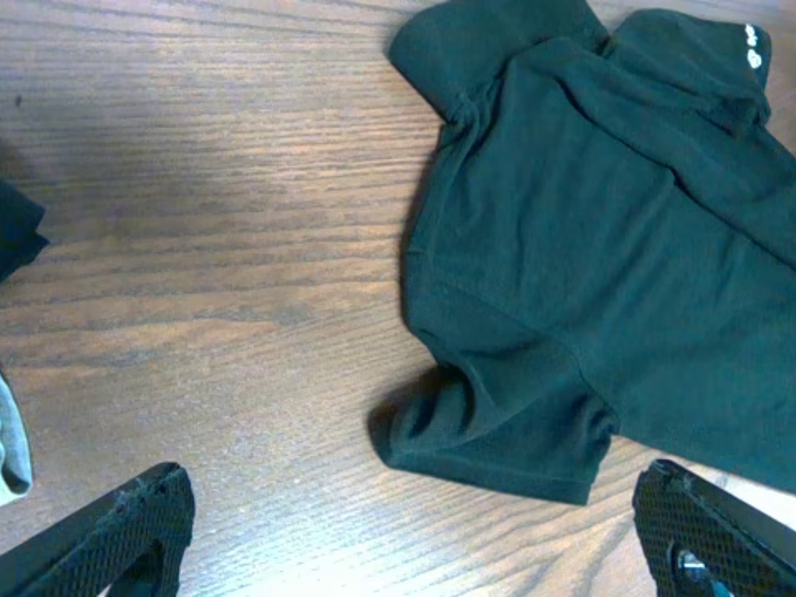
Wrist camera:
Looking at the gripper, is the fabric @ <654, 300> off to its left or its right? Right
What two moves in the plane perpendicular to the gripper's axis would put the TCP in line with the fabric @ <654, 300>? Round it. Right 18 cm, down 11 cm
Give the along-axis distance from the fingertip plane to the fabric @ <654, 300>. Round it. About 30 cm
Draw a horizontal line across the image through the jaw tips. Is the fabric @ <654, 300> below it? No
